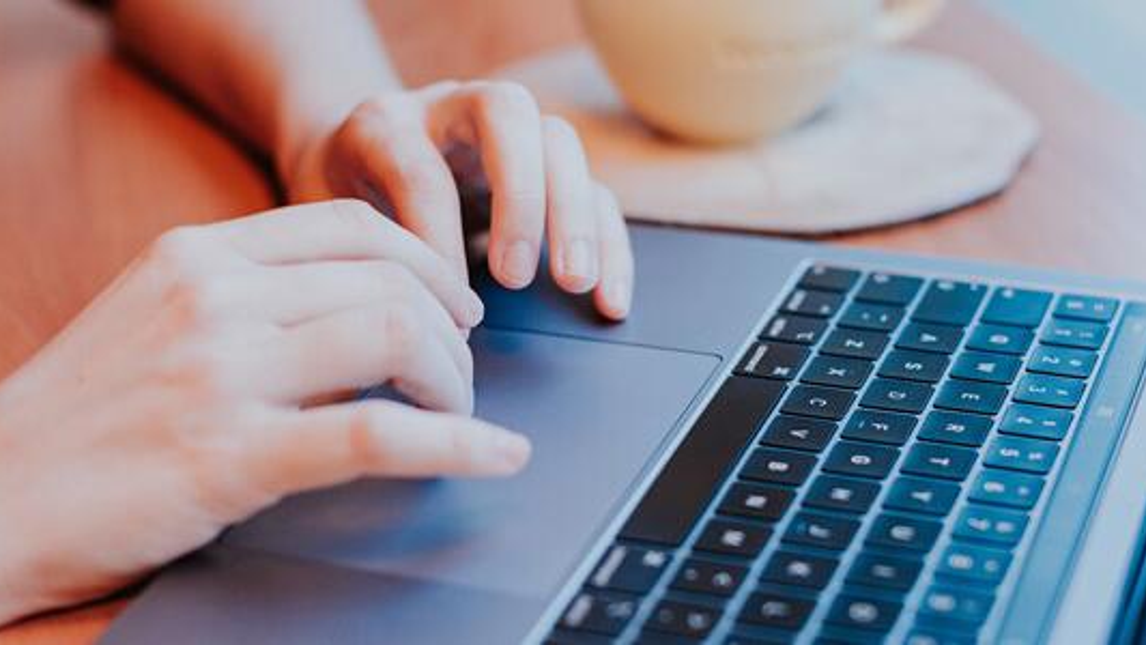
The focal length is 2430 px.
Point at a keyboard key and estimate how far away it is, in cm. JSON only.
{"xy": [704, 461], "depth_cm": 82.4}
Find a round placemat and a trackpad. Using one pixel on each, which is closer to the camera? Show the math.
Round placemat: at (811, 164), depth ≈ 107.1 cm
Trackpad: at (523, 510), depth ≈ 79.9 cm
Compare the depths: 79.9 < 107.1
Closer: trackpad
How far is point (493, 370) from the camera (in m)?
0.897
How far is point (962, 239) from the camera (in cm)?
101.7
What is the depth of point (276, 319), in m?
0.810
